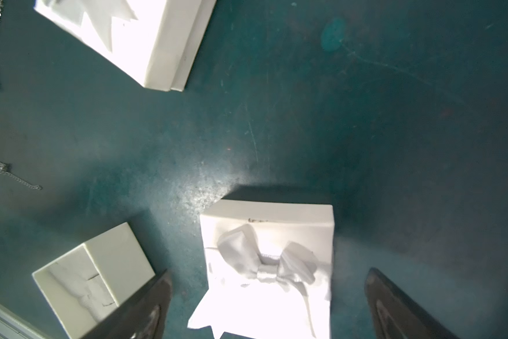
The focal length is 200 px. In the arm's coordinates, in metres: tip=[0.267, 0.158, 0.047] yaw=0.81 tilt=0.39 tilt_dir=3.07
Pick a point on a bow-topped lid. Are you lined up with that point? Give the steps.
Bow-topped lid: at (282, 308)
Spot straight below the gripper: (271, 267)
Gap right in the picture ≈ 0.006 m
Gap up in the picture ≈ -0.023 m
Picture right, in the arm's axes = (cos(yaw), sin(yaw)) = (cos(0.81), sin(0.81)) = (0.689, 0.724)
Picture up, in the arm's axes = (-sin(yaw), cos(yaw)) = (-0.724, 0.689)
Move = gap right · picture right + gap up · picture up = 0.006 · (0.689, 0.724) + (-0.023) · (-0.724, 0.689) = (0.021, -0.012) m
New position = tip + move = (0.267, 0.158) + (0.021, -0.012) = (0.288, 0.146) m
Distance to move = √(0.021² + (-0.012)²) = 0.024 m
Lined up (within 0.02 m)? 0.024 ≥ 0.02, so no
